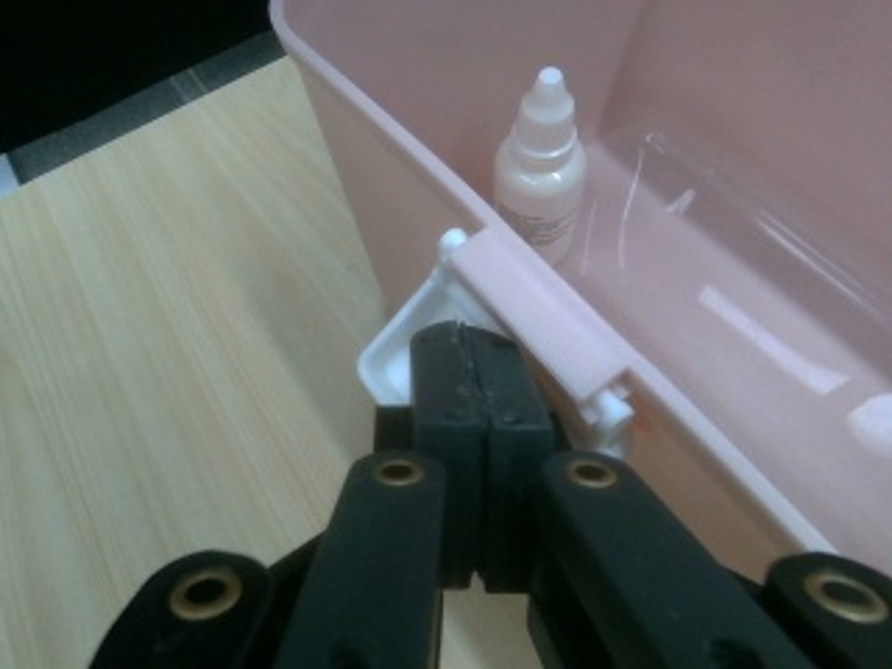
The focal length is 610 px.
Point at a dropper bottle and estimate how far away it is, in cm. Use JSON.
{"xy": [539, 160], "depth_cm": 19.1}
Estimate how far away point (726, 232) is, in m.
0.240
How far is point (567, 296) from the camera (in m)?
0.089
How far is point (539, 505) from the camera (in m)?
0.067
